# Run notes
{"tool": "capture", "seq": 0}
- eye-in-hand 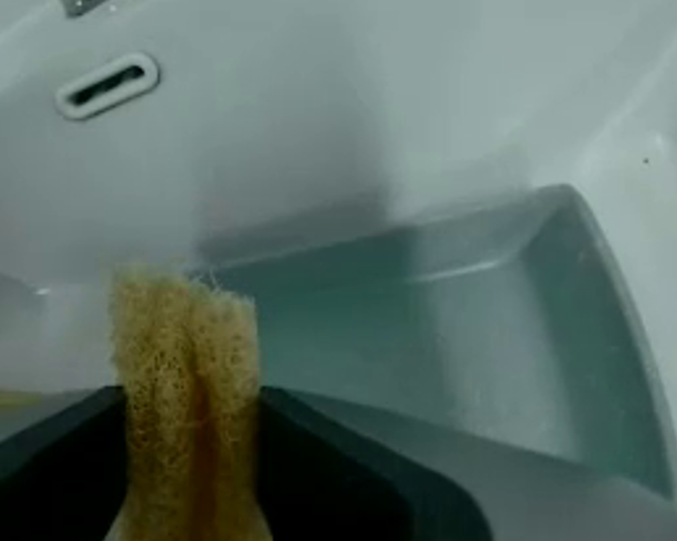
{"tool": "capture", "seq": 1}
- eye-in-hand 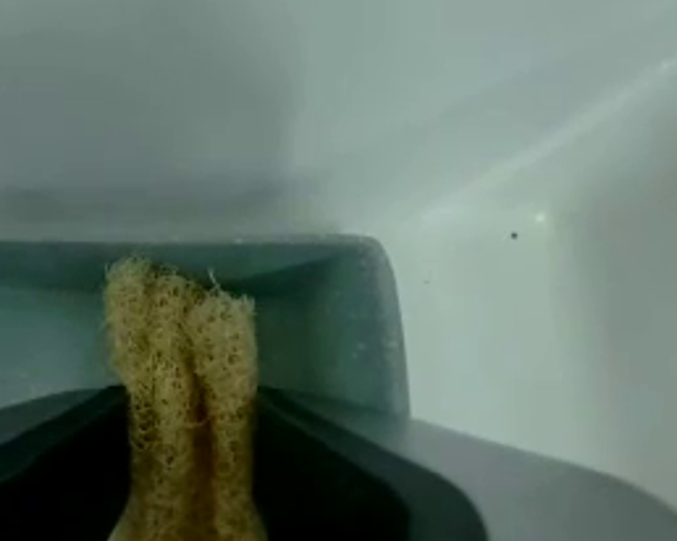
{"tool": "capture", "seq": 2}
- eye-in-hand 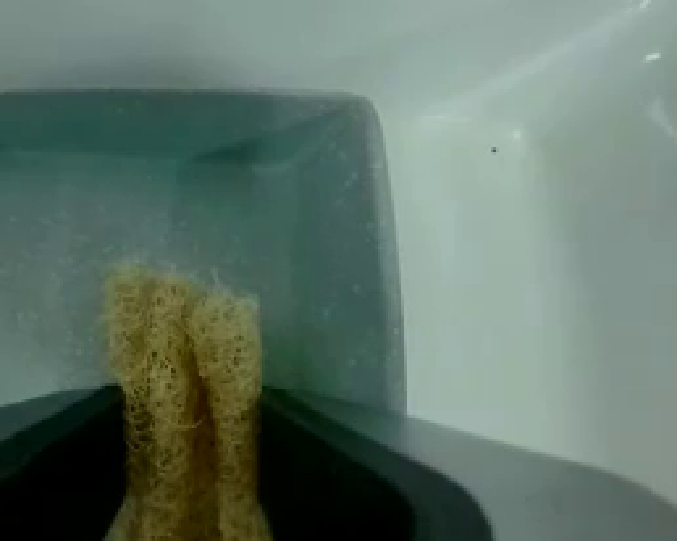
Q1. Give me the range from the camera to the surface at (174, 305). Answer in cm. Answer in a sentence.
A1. The surface at (174, 305) sits about 10.2 cm away.

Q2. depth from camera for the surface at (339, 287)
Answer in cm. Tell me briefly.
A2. Close to 11.7 cm.

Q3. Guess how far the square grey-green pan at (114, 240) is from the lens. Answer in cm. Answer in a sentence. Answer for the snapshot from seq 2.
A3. The camera is 12.7 cm from the square grey-green pan at (114, 240).

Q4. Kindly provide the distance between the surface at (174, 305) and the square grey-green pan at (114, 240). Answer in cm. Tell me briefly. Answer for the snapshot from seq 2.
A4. Best guess: 4.8 cm.

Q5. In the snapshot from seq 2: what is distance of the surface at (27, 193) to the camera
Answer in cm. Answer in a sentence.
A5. It's 12.2 cm away.

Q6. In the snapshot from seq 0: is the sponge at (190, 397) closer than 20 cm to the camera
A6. yes

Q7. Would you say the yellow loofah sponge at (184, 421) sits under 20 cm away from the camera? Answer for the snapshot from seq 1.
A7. yes

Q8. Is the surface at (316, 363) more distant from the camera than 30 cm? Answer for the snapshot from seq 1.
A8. no

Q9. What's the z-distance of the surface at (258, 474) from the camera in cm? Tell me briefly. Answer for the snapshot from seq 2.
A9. Estimated at 10.6 cm.

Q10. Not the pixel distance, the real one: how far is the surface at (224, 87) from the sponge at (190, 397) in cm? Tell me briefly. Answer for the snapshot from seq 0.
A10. Close to 11.6 cm.

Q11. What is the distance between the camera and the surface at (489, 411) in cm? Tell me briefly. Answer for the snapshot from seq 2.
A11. Close to 14.3 cm.

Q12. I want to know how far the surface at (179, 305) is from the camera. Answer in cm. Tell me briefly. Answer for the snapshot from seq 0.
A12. About 10.2 cm.

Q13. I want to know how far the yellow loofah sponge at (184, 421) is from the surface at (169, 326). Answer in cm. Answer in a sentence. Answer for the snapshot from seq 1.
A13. They're about 2.6 cm apart.

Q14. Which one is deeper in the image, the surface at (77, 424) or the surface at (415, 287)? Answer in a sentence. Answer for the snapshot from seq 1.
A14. The surface at (415, 287) is the more distant one.

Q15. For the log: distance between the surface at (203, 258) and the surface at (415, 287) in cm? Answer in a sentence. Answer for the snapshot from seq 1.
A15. I'd say 7.6 cm.

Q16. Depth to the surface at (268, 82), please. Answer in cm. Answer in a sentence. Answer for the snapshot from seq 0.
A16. It's 14.4 cm away.

